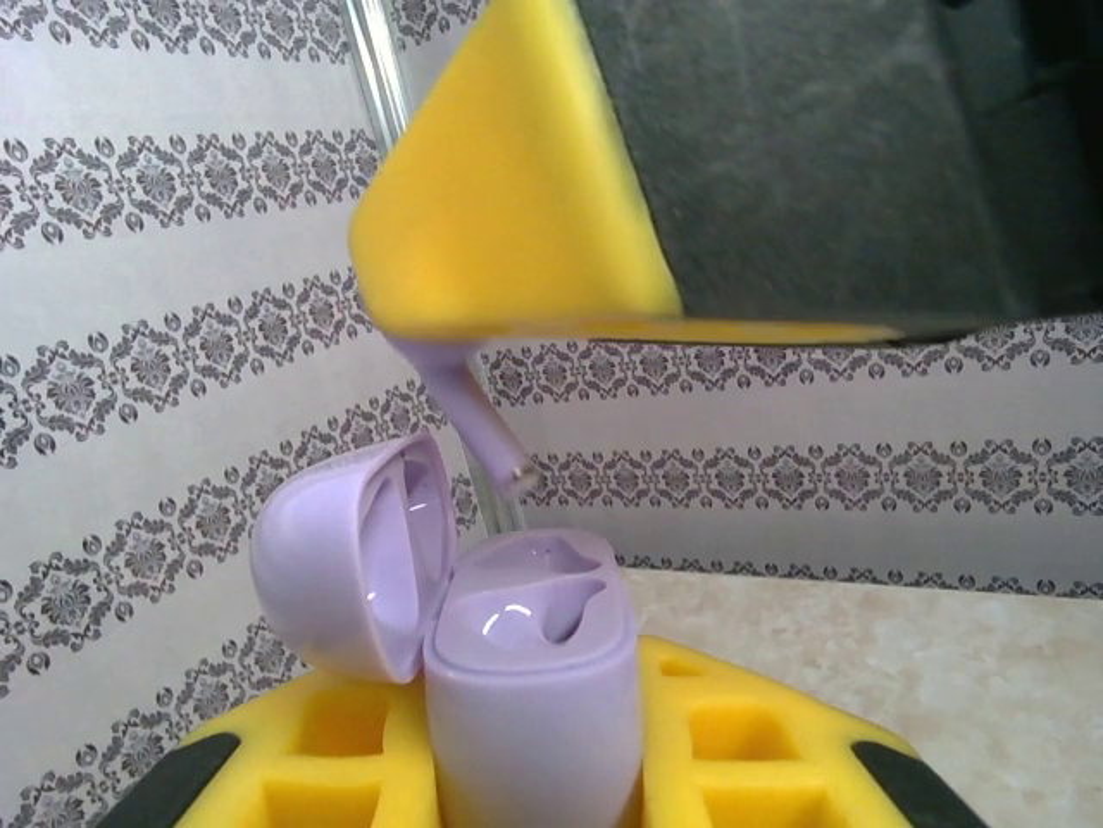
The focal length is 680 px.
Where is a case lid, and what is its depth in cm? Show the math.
Pixel: (354, 539)
Endpoints: (332, 459), (389, 680)
Span in the image = sqrt((389 - 332)**2 + (680 - 459)**2) = 228 px
Actual span ~ 2.2 cm
Distance = focal length * actual span / span in the image = 680 * 2.2 / 228 = 6.6 cm
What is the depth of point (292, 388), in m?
0.632
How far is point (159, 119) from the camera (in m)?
0.538
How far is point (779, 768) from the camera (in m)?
0.058
